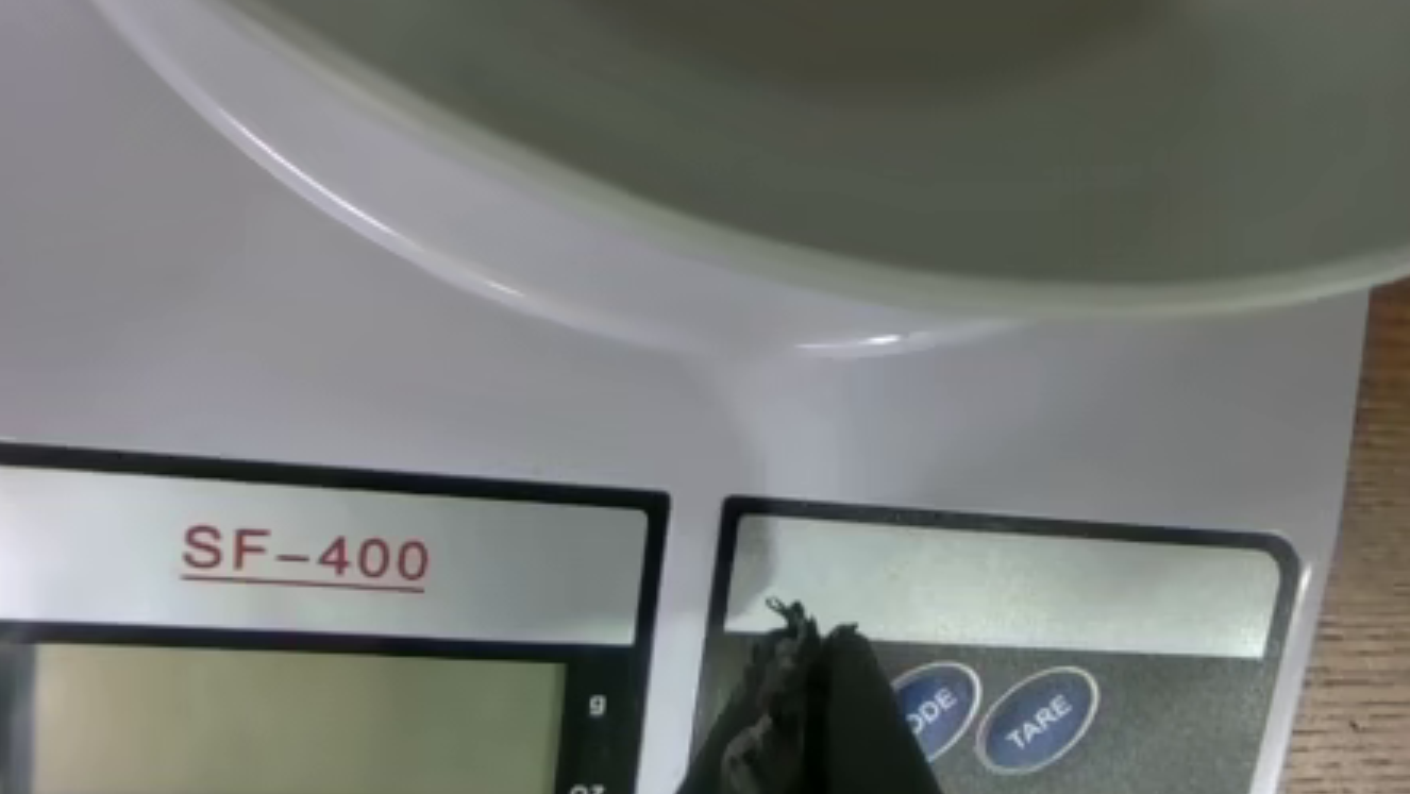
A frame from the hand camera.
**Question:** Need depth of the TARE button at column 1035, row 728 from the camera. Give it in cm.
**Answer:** I'd say 11.9 centimeters.

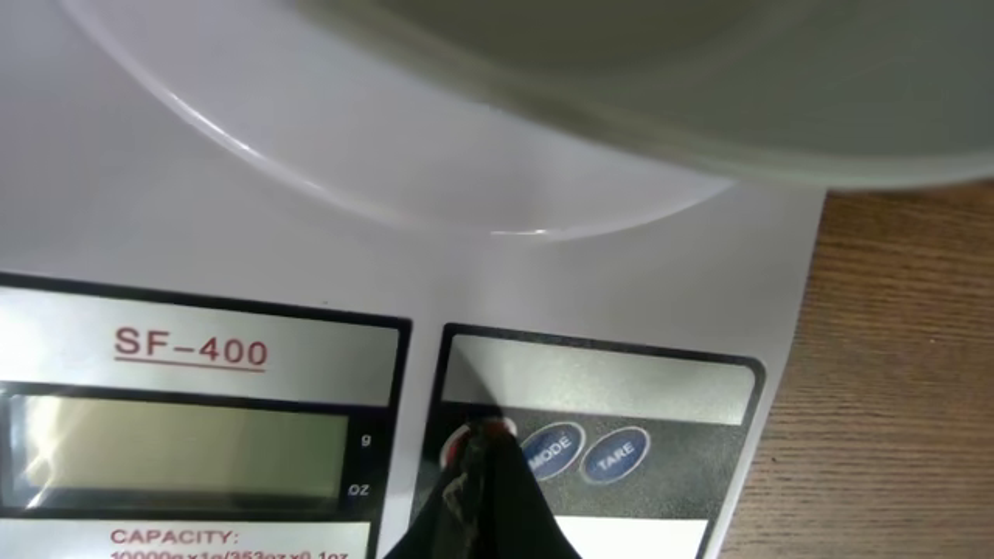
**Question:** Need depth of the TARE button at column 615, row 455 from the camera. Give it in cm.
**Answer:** I'd say 10.3 centimeters.

